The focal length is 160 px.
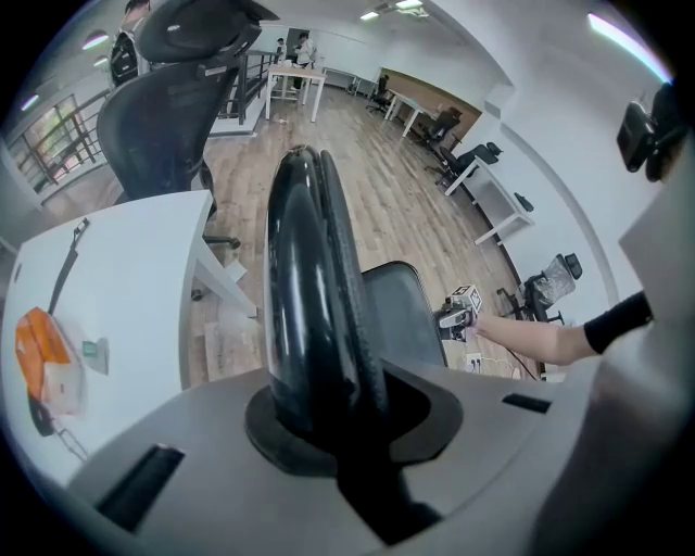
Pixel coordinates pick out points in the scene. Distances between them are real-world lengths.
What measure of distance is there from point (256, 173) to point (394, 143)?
255.9 centimetres

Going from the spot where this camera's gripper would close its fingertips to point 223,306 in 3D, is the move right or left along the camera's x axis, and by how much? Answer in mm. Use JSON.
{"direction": "left", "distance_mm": 680}

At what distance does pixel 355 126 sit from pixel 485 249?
2.973 meters

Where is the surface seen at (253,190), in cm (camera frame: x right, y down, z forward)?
(-75.7, -69.4, 116.5)

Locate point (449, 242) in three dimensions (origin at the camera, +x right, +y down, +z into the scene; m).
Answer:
(1.165, -0.360, 1.656)

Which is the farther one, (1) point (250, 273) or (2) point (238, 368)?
(1) point (250, 273)

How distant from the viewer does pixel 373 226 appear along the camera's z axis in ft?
4.514

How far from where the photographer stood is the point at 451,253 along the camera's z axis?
1.585 meters

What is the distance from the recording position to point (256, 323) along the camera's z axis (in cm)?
81.7

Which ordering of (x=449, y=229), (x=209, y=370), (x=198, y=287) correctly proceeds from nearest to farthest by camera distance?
(x=209, y=370) < (x=198, y=287) < (x=449, y=229)

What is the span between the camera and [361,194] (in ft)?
4.941

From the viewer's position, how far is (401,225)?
58.99 inches

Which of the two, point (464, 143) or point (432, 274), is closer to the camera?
point (432, 274)

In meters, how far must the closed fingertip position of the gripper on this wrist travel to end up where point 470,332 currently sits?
0.501

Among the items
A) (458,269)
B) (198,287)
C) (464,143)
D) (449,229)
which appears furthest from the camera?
(464,143)

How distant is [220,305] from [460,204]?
3220 millimetres

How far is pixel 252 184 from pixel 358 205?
3.139ft

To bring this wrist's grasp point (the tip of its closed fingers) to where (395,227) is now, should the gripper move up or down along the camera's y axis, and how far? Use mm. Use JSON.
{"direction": "up", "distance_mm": 493}

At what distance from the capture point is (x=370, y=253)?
1248mm

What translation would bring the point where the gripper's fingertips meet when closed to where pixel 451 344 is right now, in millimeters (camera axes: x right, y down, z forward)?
(859, 525, 1043)

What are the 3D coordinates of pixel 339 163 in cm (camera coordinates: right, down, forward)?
(-6.9, -125.4, 164.4)

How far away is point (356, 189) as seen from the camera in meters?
1.523

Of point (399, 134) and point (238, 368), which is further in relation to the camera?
point (399, 134)

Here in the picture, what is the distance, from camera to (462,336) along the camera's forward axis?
16.32 inches

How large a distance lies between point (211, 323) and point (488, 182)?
13.225ft

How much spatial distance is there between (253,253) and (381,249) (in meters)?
0.945

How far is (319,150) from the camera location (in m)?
1.663
